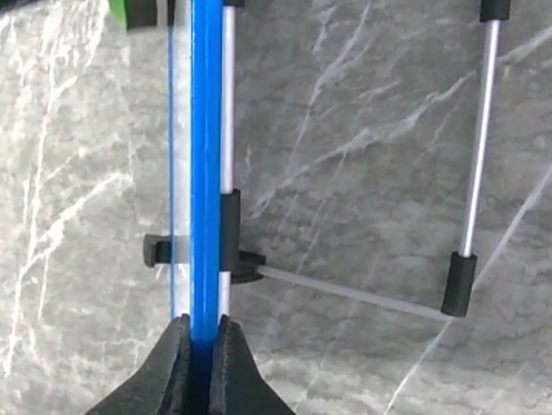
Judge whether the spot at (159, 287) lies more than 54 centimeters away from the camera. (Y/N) N
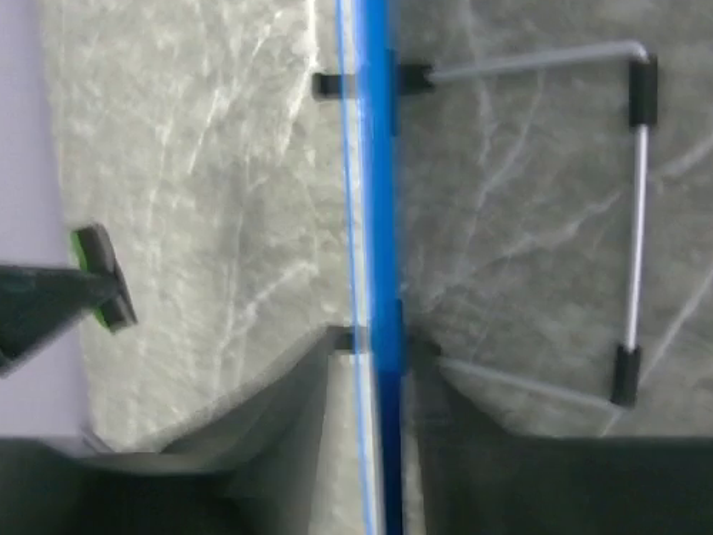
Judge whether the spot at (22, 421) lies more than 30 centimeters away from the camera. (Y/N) Y
